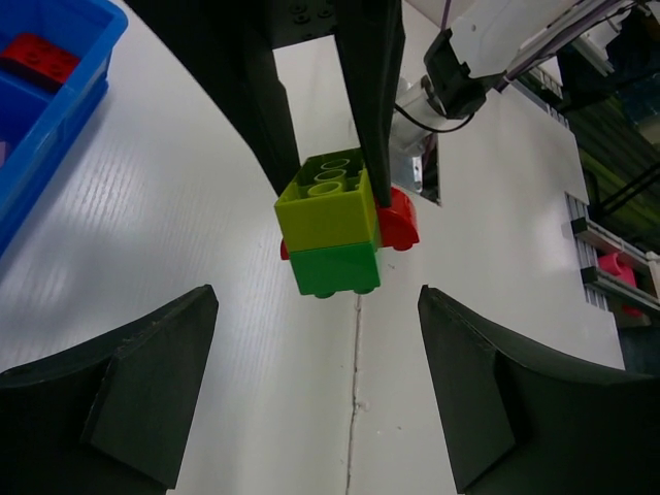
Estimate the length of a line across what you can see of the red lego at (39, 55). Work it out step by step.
Actual size ≈ 3.5 cm
Edge pixels: (28, 80), (47, 41)
Apparent size = √((47 - 28)² + (80 - 41)²) = 43 px
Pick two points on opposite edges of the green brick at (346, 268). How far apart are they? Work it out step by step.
Actual size ≈ 3.1 cm
Edge pixels: (297, 279), (378, 262)
Apparent size = √((378 - 297)² + (279 - 262)²) = 83 px
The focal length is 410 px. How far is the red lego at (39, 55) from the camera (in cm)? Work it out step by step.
Distance = focal length · actual size / apparent size = 410 · 3.5 / 43 = 33.4 cm
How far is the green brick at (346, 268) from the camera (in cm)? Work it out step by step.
Distance = focal length · actual size / apparent size = 410 · 3.1 / 83 = 15.3 cm
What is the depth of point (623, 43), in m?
1.259
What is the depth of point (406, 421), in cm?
42.4
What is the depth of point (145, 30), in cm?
40.8
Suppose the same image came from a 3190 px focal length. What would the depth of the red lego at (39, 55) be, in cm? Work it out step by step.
Distance = focal length · actual size / apparent size = 3190 · 3.5 / 43 = 259.7 cm
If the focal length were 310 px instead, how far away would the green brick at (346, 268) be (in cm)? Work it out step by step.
Distance = focal length · actual size / apparent size = 310 · 3.1 / 83 = 11.6 cm
